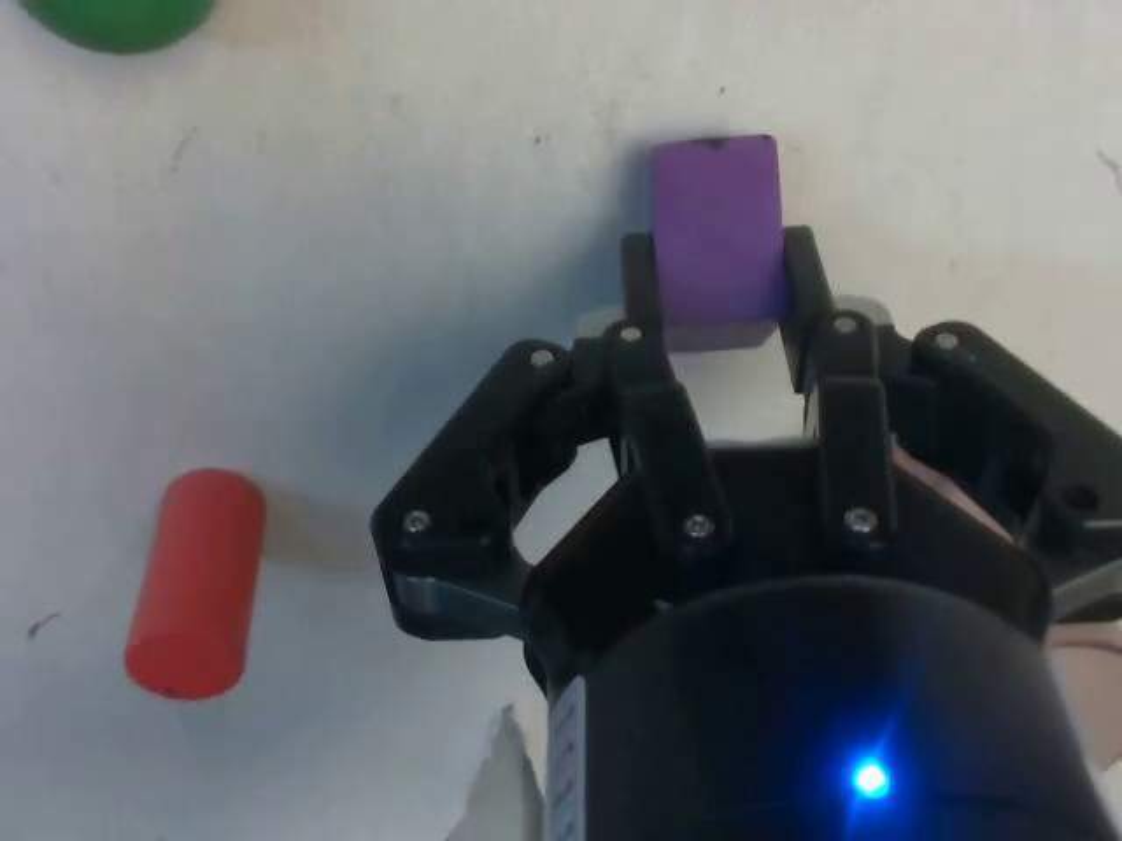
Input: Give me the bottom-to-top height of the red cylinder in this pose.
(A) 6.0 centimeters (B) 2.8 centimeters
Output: A
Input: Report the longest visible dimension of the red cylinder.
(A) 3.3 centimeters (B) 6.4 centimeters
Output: B
